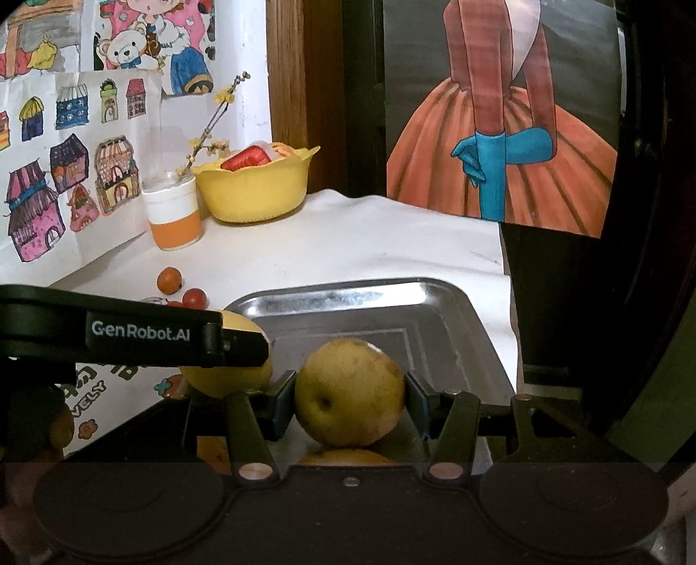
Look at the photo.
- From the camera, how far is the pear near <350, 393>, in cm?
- From the lens, the pear near <350, 393> is about 11.2 cm away.
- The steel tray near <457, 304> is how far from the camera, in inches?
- The steel tray near <457, 304> has a depth from the camera of 9.5 in.
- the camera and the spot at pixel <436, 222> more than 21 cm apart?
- yes
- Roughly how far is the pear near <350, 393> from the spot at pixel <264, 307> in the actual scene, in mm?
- Between the pear near <350, 393> and the spot at pixel <264, 307>, the distance is 184 mm.
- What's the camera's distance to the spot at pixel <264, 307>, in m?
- The range from the camera to the spot at pixel <264, 307> is 0.278 m.
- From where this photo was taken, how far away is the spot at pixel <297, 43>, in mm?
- The camera sees the spot at pixel <297, 43> at a depth of 461 mm.
